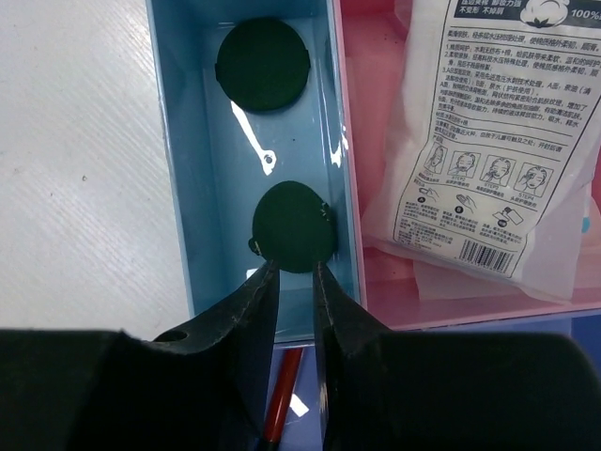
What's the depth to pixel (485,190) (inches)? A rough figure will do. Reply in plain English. From where the picture was taken, pixel (485,190) is about 6 inches away.
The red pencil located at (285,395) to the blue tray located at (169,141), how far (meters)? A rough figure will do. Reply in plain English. As the crow flies, the red pencil located at (285,395) to the blue tray located at (169,141) is 0.16 meters.
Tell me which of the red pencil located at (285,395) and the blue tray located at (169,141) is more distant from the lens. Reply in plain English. Of the red pencil located at (285,395) and the blue tray located at (169,141), the one farther from the camera is the red pencil.
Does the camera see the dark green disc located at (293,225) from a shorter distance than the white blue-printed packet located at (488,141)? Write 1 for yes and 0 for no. 0
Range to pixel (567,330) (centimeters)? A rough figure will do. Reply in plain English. In camera coordinates, pixel (567,330) has a depth of 23 centimeters.
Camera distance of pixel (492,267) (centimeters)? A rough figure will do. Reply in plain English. The distance from the camera to pixel (492,267) is 16 centimeters.
